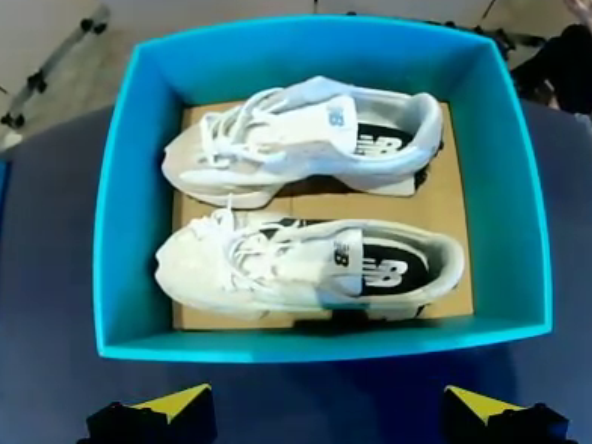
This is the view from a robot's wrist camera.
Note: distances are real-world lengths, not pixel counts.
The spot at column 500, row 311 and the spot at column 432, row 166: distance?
19.0 centimeters
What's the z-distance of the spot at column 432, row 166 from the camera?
36.1 centimeters
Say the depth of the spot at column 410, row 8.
119.5 centimeters
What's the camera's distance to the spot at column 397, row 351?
19.3 centimeters
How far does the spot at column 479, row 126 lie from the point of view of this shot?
30.3 centimeters
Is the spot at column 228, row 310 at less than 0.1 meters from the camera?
nope
